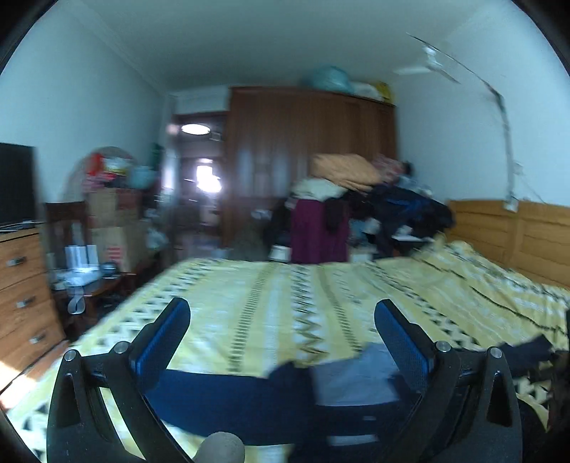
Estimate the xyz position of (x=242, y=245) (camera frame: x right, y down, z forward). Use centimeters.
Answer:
(-35.3, 8.5, 181.8)

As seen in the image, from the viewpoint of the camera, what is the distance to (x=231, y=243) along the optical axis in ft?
6.693

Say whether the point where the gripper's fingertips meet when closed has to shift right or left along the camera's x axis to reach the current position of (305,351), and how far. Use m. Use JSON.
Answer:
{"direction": "right", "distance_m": 0.054}

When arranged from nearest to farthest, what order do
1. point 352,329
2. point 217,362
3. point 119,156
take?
point 217,362, point 352,329, point 119,156

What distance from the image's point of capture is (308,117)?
203.3cm

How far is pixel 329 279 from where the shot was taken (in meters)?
1.094

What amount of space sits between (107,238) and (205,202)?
147.2cm

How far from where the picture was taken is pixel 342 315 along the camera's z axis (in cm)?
71.3

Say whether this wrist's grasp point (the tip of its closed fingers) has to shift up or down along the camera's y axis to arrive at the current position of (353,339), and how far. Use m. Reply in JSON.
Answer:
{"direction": "down", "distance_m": 0.271}

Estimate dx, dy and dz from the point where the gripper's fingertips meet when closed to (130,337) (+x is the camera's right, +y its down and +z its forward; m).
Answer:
(-0.434, 0.252, 0.319)

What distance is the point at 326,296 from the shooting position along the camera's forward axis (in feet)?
2.875

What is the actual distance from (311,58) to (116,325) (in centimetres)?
265.5

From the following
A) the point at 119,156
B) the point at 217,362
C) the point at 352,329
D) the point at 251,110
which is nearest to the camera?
the point at 217,362

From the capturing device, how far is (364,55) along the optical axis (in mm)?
1605

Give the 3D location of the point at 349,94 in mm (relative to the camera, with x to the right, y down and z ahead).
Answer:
(730, -1581, 2007)

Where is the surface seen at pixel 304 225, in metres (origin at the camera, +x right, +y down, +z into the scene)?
(0.149, -0.072, 1.641)

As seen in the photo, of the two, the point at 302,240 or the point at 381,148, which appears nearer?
the point at 302,240

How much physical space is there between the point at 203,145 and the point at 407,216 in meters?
2.369

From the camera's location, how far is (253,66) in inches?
74.29

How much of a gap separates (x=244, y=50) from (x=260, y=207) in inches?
66.91

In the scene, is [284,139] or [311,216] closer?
[311,216]

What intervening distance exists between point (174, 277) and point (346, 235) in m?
1.259

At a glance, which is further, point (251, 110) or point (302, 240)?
point (251, 110)

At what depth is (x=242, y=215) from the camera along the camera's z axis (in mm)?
2145

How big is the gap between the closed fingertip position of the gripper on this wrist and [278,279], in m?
0.950

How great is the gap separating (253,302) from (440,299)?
796 millimetres

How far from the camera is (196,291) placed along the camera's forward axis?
83.8 centimetres
